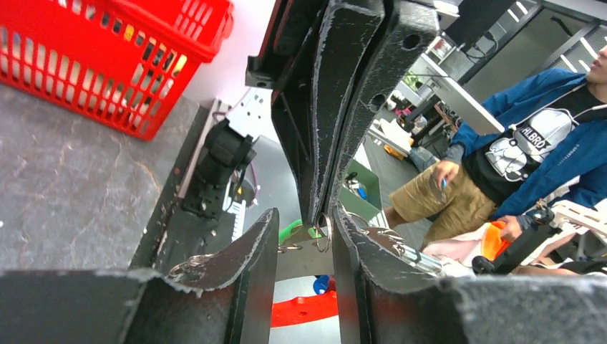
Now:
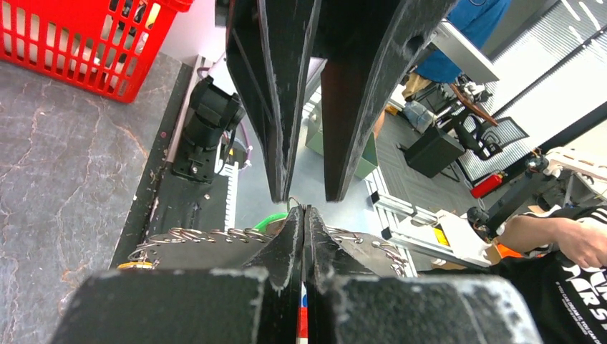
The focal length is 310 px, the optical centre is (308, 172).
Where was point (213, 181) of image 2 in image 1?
[221, 218]
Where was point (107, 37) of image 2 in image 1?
[136, 82]
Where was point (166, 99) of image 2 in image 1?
[182, 138]
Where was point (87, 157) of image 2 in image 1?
[105, 189]
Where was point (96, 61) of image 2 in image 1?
[123, 102]
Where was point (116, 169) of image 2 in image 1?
[130, 202]
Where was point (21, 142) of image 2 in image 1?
[47, 174]
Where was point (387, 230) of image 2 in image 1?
hidden
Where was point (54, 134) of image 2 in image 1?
[78, 167]
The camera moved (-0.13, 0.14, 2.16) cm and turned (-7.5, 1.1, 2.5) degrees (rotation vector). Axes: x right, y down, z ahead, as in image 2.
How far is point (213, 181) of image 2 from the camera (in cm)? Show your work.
Same point in image 1: (221, 218)
Lens distortion: small
Corrected for the turn = (221, 218) rotated by (7.5, -1.1, -2.5) degrees = (217, 181)
Parallax in x = 217 - 213 = 4 px, too small to triangulate
Estimated depth: about 55.1 cm
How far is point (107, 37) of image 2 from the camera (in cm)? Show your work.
Same point in image 1: (136, 82)
Lens distortion: small
Corrected for the turn = (136, 82) rotated by (7.5, -1.1, -2.5) degrees = (115, 43)
Parallax in x = 115 - 107 = 8 px, too small to triangulate
Estimated depth: about 45.3 cm
